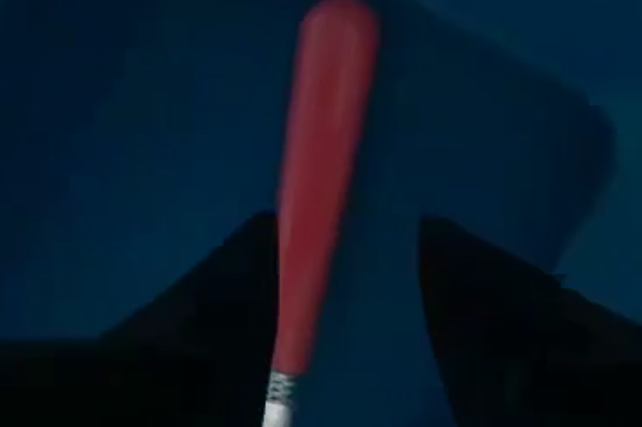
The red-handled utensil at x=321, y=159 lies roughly 4cm from the fingertips.
